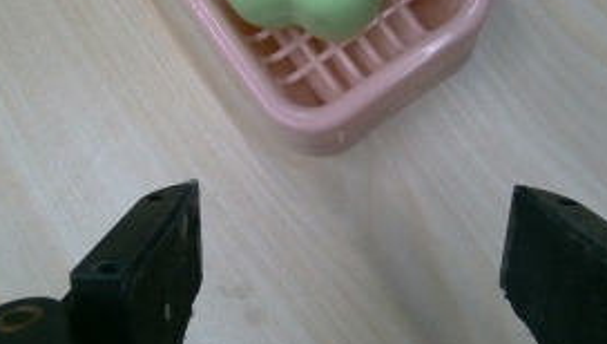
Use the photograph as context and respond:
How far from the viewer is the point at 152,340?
2.88 inches

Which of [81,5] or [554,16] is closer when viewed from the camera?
[554,16]

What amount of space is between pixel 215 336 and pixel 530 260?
0.124m

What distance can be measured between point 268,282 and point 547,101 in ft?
0.396

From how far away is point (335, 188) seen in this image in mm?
179

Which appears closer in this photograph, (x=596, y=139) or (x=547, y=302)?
(x=547, y=302)

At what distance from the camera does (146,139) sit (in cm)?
19.0

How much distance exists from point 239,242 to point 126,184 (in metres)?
0.051

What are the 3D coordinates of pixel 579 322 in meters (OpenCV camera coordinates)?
(0.043, 0.024, 0.075)

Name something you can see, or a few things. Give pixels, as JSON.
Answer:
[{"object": "dish", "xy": [391, 54]}]

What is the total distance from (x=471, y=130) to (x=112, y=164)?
13.8cm

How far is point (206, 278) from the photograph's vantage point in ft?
0.594

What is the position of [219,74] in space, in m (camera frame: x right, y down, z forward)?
(-0.033, -0.038, 0.190)

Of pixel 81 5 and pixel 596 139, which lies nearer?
pixel 596 139

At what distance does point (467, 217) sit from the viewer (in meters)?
0.173

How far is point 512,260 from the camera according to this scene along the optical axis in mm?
95

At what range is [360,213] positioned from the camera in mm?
177

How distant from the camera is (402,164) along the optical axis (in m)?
0.178
